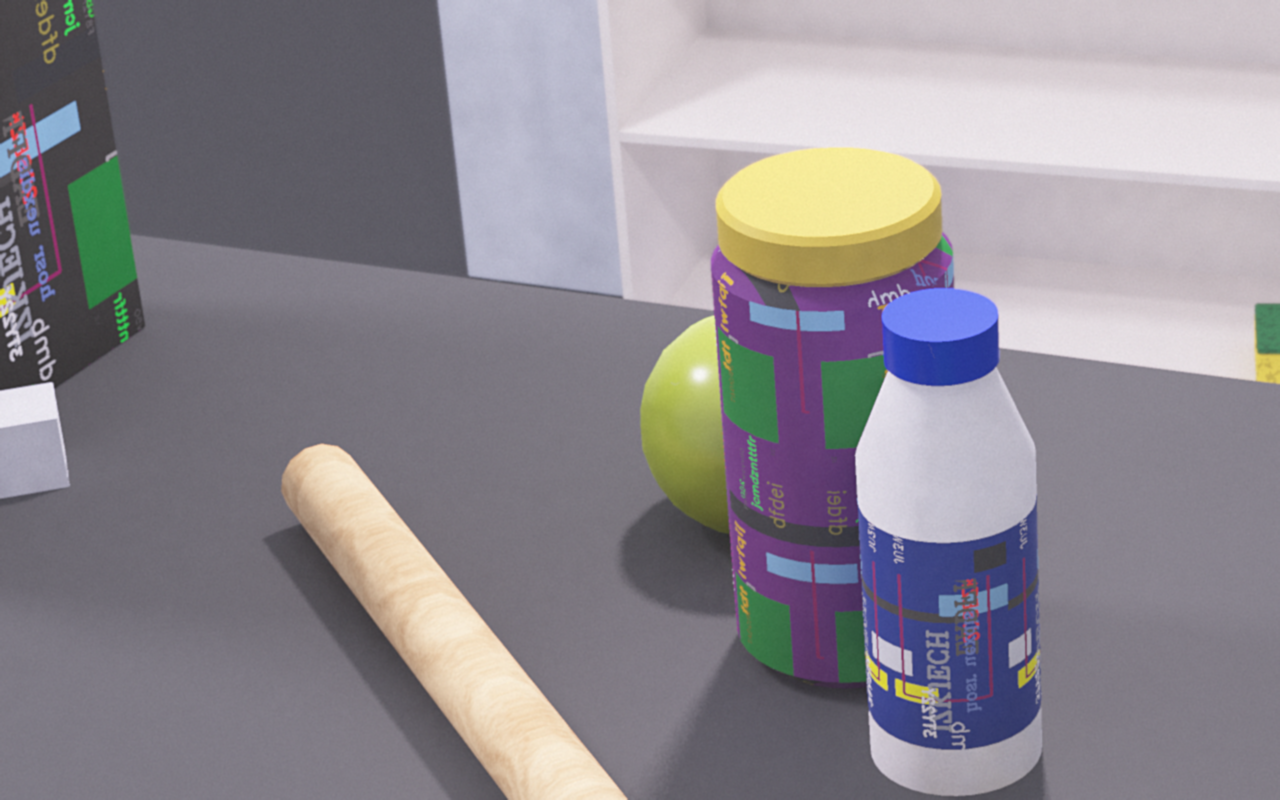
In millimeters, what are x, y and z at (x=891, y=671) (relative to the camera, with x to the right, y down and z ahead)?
(67, 73, 886)

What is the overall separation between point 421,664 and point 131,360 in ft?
0.87

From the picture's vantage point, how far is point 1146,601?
0.97m

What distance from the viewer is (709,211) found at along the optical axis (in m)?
2.53

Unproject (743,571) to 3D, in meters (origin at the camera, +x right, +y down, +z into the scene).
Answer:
(0.029, 0.049, 0.943)

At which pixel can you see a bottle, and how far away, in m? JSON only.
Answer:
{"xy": [949, 554], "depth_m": 0.860}

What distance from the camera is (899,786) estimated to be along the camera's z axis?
2.960 feet

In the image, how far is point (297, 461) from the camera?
104.1cm

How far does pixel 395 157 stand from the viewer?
10.414 feet

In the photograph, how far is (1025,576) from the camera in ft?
2.87

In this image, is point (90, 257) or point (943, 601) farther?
point (90, 257)

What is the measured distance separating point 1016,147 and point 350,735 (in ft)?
4.51

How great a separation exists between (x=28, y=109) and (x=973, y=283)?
4.651ft

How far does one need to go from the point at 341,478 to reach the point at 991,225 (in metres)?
1.51

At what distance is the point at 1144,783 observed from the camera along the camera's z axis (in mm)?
895

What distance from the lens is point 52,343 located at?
1.14 metres

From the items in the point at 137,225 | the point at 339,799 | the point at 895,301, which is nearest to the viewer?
the point at 895,301

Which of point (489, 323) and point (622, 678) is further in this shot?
point (489, 323)
